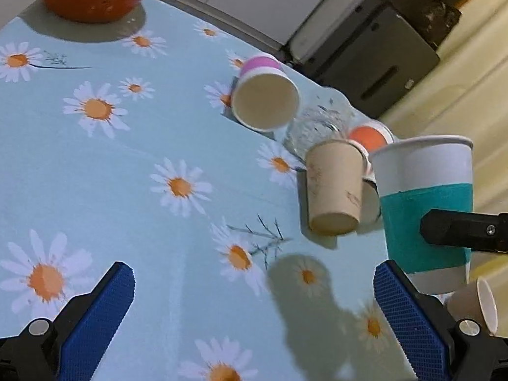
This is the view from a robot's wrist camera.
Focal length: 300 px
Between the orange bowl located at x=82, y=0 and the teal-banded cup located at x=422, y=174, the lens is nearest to the teal-banded cup.
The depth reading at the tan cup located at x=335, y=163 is 0.306 meters.
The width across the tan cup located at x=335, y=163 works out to 0.057 meters.
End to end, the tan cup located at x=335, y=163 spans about 0.101 meters.
